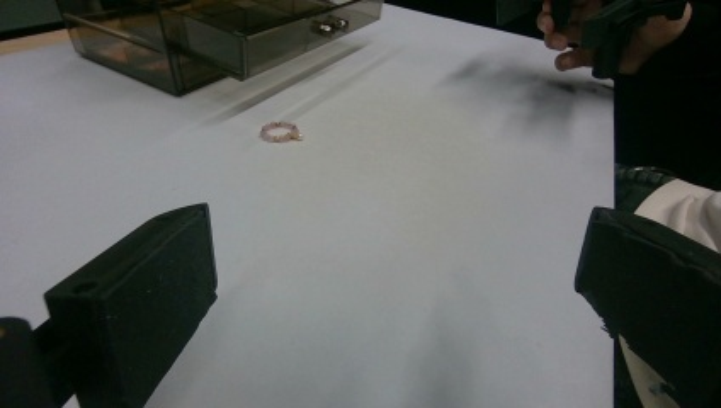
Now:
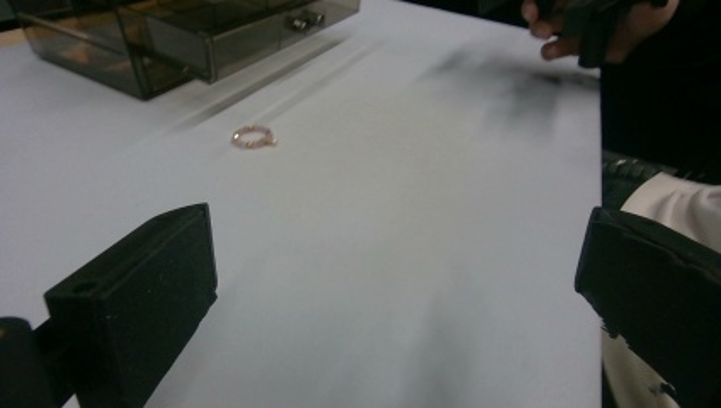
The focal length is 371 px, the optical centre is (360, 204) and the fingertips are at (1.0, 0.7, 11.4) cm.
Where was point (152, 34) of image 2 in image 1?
[188, 34]
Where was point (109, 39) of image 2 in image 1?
[149, 39]
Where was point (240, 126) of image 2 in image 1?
[267, 122]
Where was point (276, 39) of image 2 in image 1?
[303, 42]
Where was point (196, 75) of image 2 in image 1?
[229, 73]
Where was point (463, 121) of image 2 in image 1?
[480, 125]
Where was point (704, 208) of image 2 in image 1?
[718, 211]
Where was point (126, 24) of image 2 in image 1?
[166, 24]
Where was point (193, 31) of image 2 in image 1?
[228, 31]
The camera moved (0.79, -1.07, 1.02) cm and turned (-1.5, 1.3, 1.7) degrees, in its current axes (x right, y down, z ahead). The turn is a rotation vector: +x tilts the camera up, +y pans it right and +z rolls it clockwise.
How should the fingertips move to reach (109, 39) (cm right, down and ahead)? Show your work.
Match in image 1: (149, 39)
Lens distortion: small
Without the rotation = (149, 39) rotated by (1.5, -1.3, -1.7) degrees = (130, 32)
Shift in x = 130 - 109 = 21 px
Pixels from centre = 130 - 360 = -230 px
Depth = (focal length · move right - pixels from centre · move ahead) / shift = (371 · 0.79 - (-230) · 1.02) / 21 = (293.09 - (-234.6)) / 21 = 527.69 / 21 = 25.1 cm
Right of the camera ≈ -17.2 cm
Down from the camera ≈ -11.3 cm
Offset = (right, down, depth) - fingertips = (-17.2, -11.3, 25.1) - (1.0, 0.7, 11.4) = (-18.2, -12.0, 13.7) cm
Between the fingers? no
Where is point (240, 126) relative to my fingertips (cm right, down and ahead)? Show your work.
Match in image 1: (267, 122)
Lens distortion: small
Without the rotation = (267, 122) rotated by (1.5, -1.3, -1.7) degrees = (255, 114)
Shift in x = 255 - 240 = 15 px
Pixels from centre = 255 - 360 = -105 px
Depth = (focal length · move right - pixels from centre · move ahead) / shift = (371 · 0.79 - (-105) · 1.02) / 15 = (293.09 - (-107.1)) / 15 = 400.19 / 15 = 26.7 cm
Right of the camera = (x - centre x) · depth / focal length = (240 - 360) · 26.7 / 371 = -8.6 cm
Down from the camera = (y - centre y) · depth / focal length = (126 - 204) · 26.7 / 371 = -5.6 cm
Offset = (right, down, depth) - fingertips = (-8.6, -5.6, 26.7) - (1.0, 0.7, 11.4) = (-9.6, -6.3, 15.3) cm
Between the fingers? no
